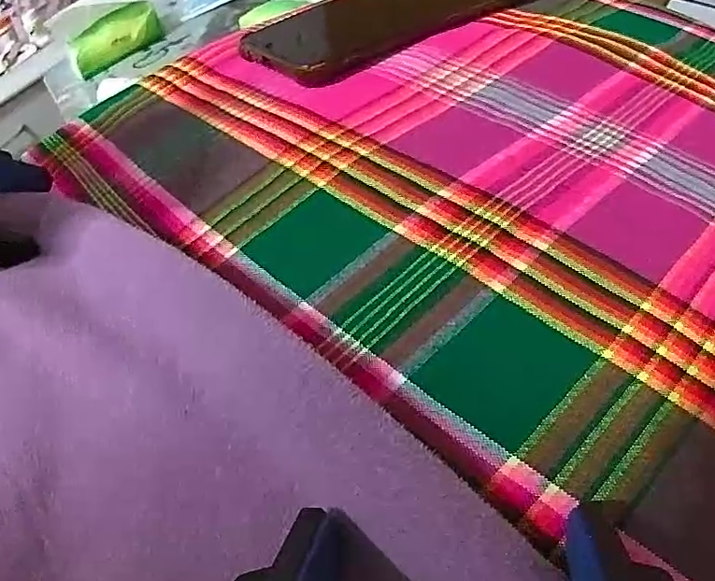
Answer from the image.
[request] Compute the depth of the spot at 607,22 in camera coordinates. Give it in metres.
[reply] ~0.262 metres.
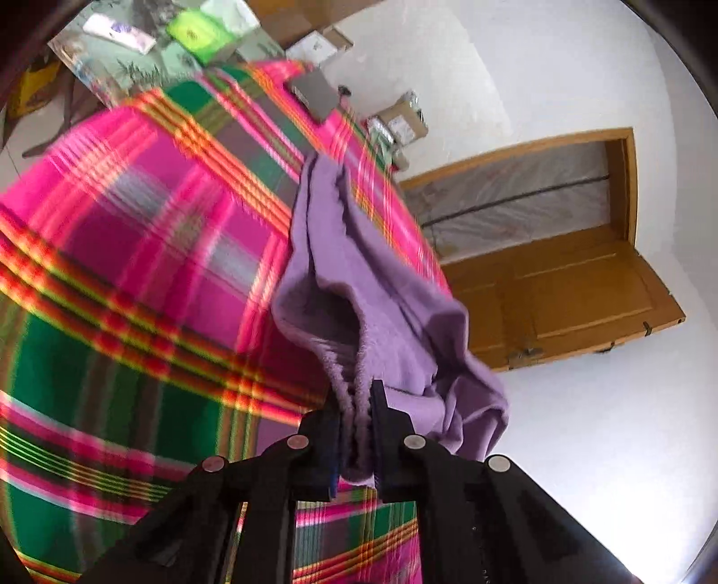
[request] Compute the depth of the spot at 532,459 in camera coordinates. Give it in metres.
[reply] ~1.063 metres.
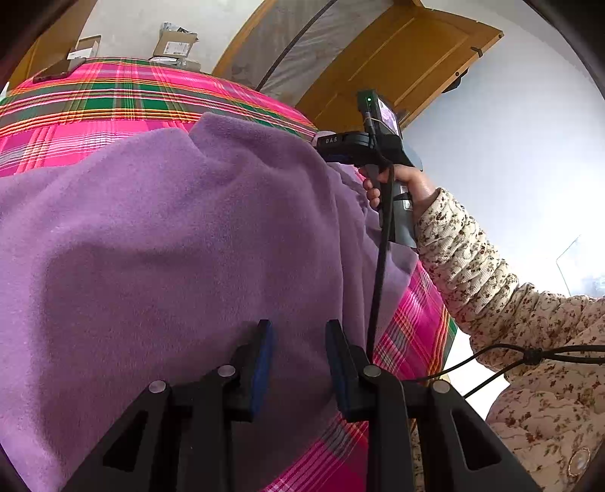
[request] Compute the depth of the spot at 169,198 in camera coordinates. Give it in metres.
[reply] ~0.118 metres.
